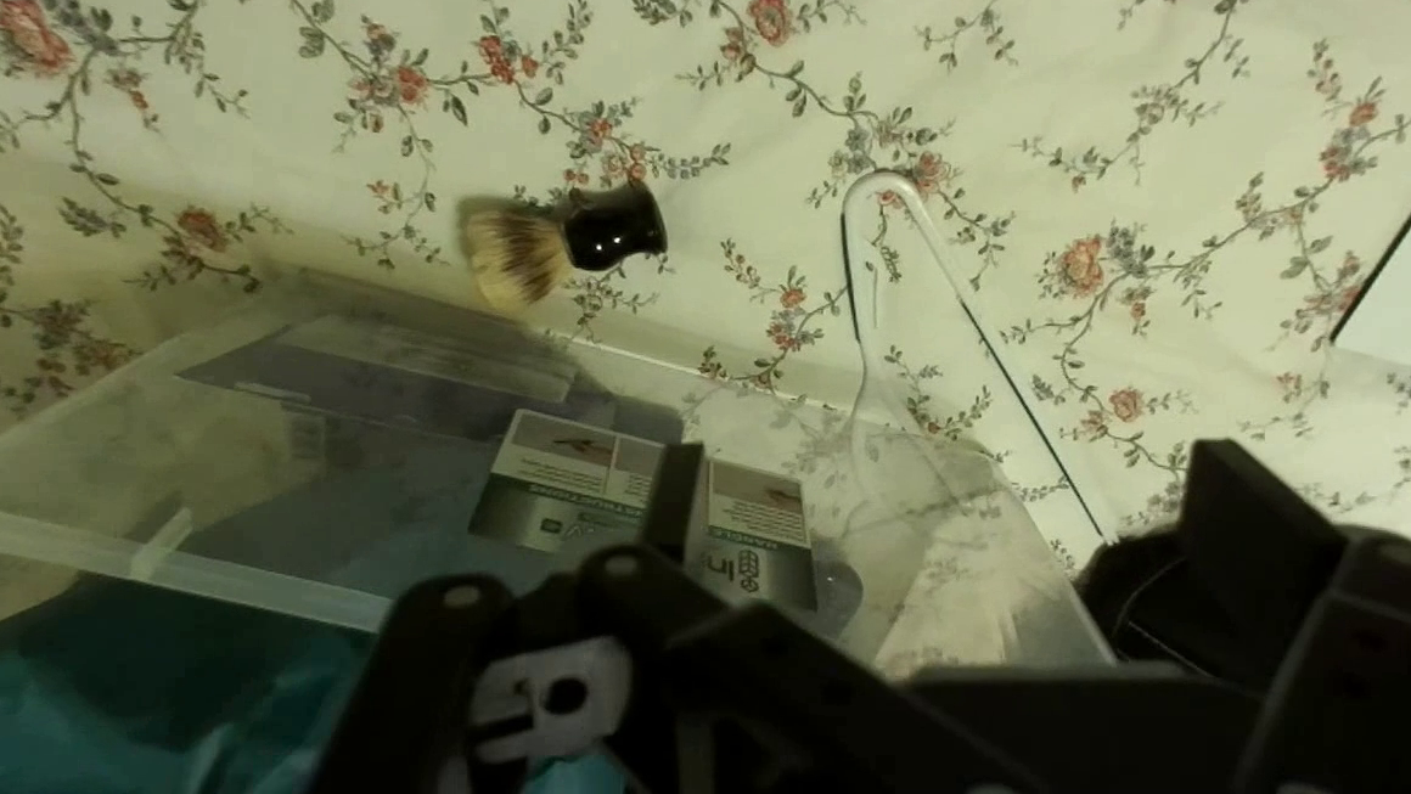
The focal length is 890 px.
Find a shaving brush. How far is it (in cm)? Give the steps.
Location: (602, 226)
Edge pixels: (472, 267), (663, 223)
Size in pixels = √((663 − 472)² + (267 − 223)²) = 196 px
Real size ≈ 10.3 cm
Depth = focal length × real size / size in pixels = 890 × 10.3 / 196 = 46.8 cm
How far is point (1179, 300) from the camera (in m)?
0.55
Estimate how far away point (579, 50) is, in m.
0.46
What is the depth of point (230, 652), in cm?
30.5
